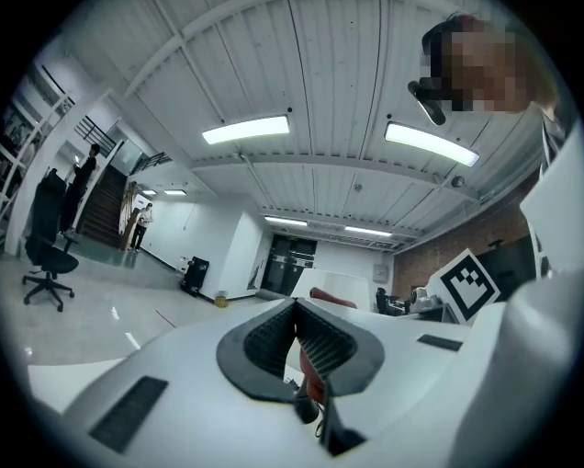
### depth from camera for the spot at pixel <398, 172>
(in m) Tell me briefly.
Somewhere near 1.65 meters.

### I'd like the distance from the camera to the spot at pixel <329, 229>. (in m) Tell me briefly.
Maybe 4.36 meters.

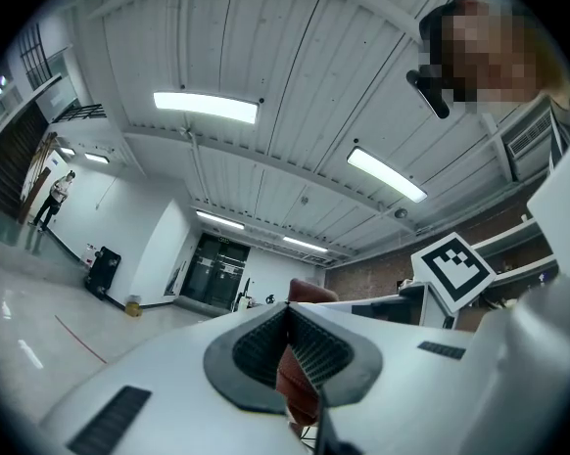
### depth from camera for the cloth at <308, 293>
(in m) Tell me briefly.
Somewhere near 0.18 meters.

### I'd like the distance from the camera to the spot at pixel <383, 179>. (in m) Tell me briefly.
Maybe 1.50 meters.

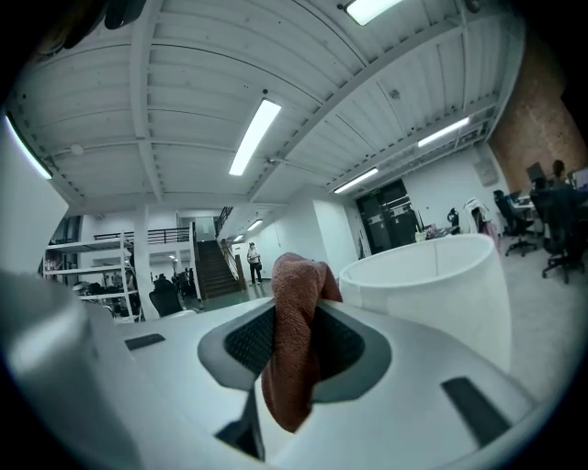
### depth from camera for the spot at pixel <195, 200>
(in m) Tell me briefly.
Somewhere near 2.62 meters.

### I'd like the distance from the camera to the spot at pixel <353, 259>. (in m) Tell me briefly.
Maybe 3.78 meters.

